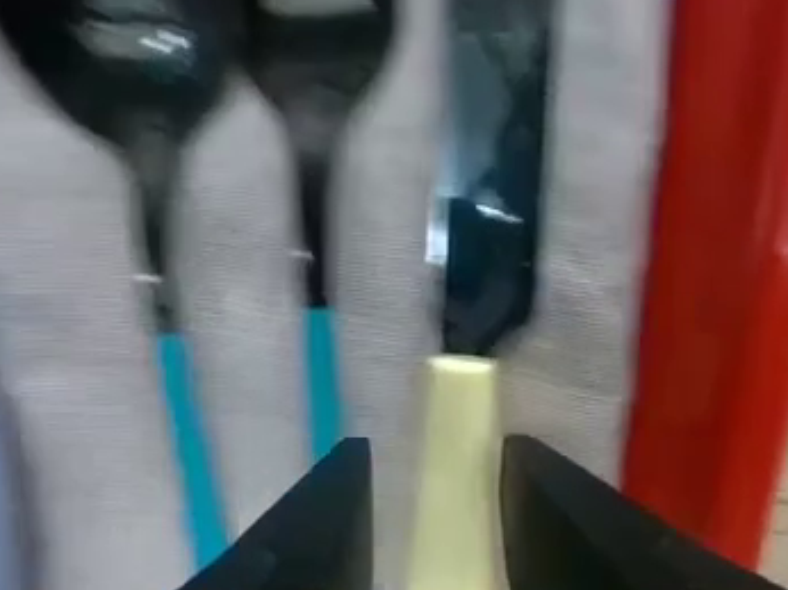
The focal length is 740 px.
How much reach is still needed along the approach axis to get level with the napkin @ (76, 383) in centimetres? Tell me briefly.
2.9 cm or so.
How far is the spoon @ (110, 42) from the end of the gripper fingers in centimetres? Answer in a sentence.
Distance is 8.3 cm.
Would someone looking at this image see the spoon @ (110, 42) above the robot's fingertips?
Yes.
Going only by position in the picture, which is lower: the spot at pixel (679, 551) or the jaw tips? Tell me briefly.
In the picture, the spot at pixel (679, 551) appears lower than the jaw tips.
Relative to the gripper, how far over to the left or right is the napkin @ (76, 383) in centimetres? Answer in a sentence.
I'd say 6.2 cm to the left.
